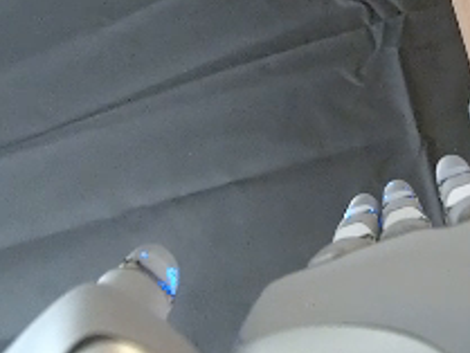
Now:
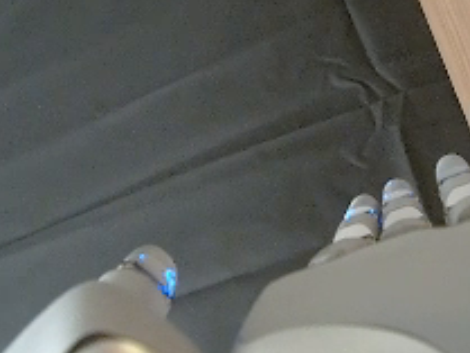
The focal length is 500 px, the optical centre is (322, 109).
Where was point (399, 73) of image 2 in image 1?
out of view
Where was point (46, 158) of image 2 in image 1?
[57, 60]
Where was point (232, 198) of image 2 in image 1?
[235, 109]
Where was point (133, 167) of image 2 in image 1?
[141, 74]
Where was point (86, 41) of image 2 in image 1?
out of view
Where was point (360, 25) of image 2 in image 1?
out of view
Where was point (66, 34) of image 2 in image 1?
out of view
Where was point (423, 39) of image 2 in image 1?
out of view
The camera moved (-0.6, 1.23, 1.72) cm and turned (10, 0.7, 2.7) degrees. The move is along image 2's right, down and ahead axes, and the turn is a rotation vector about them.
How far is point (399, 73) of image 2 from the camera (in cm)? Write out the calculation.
Same point in image 1: out of view, so can't triangulate
Depth: about 47.8 cm
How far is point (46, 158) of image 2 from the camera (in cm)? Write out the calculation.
Same point in image 1: (57, 60)
Lens distortion: small
Corrected for the turn = (57, 60) rotated by (-10, -0.7, -2.7) degrees = (49, 160)
Shift in x = 49 - 46 = 3 px, too small to triangulate
Depth: about 49.6 cm
